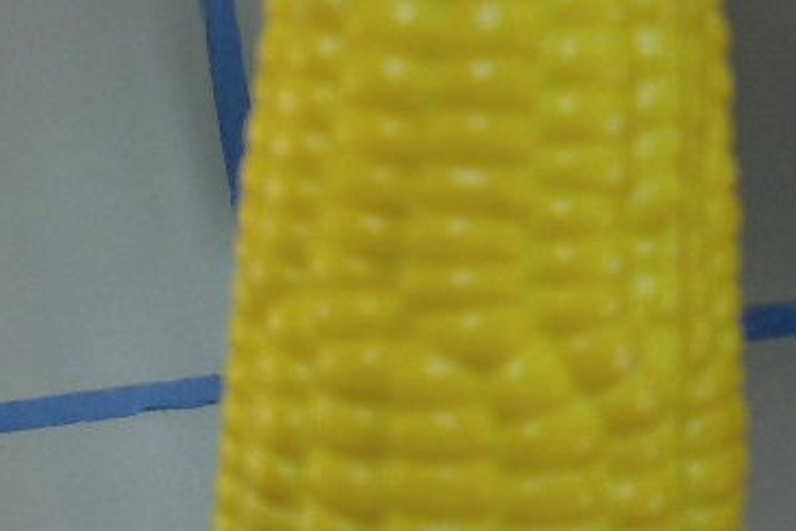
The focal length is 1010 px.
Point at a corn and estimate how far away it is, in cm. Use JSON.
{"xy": [479, 516], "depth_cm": 8.6}
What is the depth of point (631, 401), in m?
0.089
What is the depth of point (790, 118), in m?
0.353
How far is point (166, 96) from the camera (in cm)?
35.6
